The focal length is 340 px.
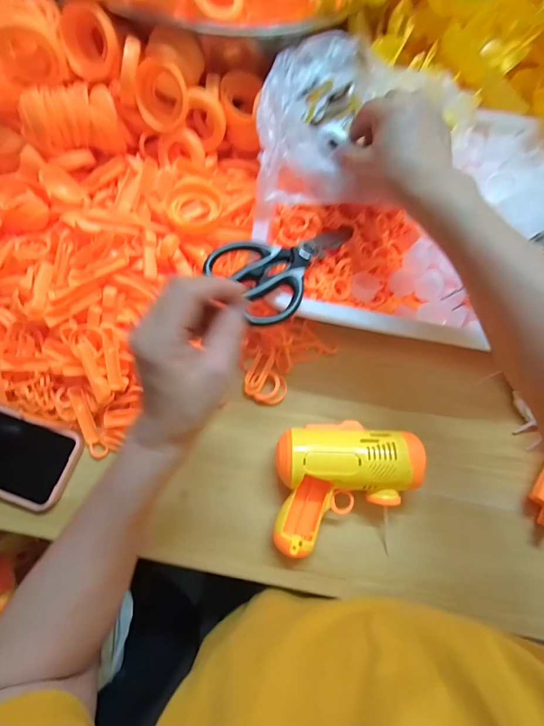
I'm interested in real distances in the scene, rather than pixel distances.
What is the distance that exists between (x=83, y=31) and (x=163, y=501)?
1.637 ft

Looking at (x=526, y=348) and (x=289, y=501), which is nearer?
(x=526, y=348)

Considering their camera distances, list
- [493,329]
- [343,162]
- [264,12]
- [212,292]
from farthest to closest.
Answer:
[264,12] → [343,162] → [493,329] → [212,292]

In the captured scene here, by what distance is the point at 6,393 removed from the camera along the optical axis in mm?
367

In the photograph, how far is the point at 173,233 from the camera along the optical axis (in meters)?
0.36

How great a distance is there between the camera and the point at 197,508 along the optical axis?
35.6 cm

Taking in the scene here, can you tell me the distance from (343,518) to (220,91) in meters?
0.48

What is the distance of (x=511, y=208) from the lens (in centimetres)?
36.0

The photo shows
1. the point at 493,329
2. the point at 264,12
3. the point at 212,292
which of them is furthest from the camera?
the point at 264,12

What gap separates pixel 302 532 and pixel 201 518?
0.343ft

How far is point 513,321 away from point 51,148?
1.540ft

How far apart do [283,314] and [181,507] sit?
0.22m

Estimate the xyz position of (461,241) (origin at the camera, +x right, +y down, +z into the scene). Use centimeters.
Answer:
(13.8, -8.8, 25.1)

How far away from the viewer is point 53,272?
35.7 cm

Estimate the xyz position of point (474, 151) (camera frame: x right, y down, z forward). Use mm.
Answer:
(239, -250, 405)

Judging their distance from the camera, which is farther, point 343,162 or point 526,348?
point 343,162

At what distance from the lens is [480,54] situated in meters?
0.38

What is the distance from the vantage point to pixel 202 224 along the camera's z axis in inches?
14.46

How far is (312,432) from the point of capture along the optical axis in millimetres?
342

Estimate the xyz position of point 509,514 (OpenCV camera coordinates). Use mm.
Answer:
(250, 159, 361)

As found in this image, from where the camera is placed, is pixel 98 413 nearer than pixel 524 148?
Yes

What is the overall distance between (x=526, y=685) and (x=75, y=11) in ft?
2.15

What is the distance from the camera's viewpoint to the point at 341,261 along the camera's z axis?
37.2 cm
